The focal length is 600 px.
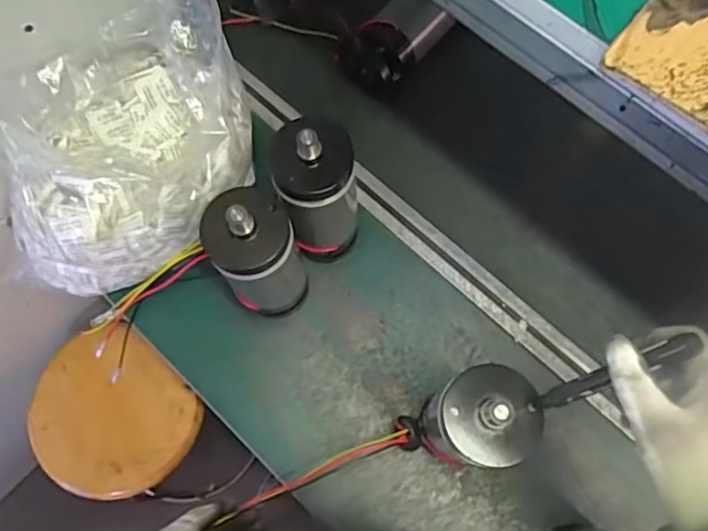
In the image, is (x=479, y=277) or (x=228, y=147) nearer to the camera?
(x=228, y=147)

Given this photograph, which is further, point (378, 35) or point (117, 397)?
point (117, 397)

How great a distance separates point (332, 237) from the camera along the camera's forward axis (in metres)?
0.697

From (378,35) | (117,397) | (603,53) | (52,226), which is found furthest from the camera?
(117,397)

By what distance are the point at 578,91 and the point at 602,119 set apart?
0.025 m

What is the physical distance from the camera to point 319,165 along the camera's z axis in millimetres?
559

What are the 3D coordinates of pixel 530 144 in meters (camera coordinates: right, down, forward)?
(0.232, -0.160, 0.792)

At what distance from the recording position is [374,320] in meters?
0.722

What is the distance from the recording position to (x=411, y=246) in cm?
74.9

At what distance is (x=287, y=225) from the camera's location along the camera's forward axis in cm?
54.1

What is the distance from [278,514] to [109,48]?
545 millimetres

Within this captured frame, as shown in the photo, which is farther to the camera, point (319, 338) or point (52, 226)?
point (319, 338)

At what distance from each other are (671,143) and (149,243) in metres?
0.507

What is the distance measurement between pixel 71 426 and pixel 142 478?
0.149 meters

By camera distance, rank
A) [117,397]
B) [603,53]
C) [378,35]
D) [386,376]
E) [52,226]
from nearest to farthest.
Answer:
[603,53]
[52,226]
[386,376]
[378,35]
[117,397]

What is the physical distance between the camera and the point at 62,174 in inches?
24.70

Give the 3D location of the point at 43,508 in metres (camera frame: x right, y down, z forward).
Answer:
(-0.803, 0.628, 1.538)

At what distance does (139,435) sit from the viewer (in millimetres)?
968

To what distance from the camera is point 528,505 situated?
0.688 meters

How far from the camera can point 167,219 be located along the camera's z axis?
640 millimetres

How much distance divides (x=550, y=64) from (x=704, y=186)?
0.125m

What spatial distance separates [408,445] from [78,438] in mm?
644

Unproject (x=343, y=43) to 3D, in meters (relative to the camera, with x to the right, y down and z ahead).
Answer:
(-0.015, -0.297, 0.801)
